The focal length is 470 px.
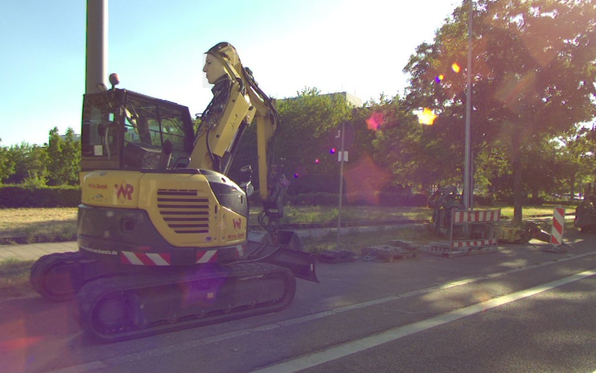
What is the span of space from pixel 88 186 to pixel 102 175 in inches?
11.6

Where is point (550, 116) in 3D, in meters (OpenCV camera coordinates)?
(9.93, -2.67, 19.72)

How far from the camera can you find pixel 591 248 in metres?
14.7

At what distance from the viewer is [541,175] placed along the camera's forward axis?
2016 inches

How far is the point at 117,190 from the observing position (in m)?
5.15

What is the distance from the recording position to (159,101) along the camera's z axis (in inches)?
221

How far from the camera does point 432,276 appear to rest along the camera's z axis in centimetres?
909

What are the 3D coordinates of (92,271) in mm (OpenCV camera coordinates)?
(-2791, 1107, 6077)

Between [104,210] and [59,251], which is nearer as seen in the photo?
[104,210]

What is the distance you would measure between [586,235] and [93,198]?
1961 cm

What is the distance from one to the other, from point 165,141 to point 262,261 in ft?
7.40

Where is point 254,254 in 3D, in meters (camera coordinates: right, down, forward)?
(-0.69, 1.00, 7.13)

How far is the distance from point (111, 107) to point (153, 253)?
173 centimetres

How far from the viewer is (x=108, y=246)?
16.7 ft

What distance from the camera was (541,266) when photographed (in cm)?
1118

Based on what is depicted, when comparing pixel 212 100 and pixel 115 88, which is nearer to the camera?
pixel 115 88

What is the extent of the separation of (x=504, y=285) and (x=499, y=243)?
16.8 feet

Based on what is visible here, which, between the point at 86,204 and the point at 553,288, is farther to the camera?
the point at 553,288

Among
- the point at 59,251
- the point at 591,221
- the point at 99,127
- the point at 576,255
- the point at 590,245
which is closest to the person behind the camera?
the point at 99,127

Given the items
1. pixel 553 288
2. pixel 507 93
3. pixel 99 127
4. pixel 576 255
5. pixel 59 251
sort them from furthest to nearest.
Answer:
pixel 507 93
pixel 576 255
pixel 553 288
pixel 59 251
pixel 99 127

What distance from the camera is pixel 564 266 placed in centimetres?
1151

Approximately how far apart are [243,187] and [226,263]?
99cm

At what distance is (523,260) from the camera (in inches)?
469
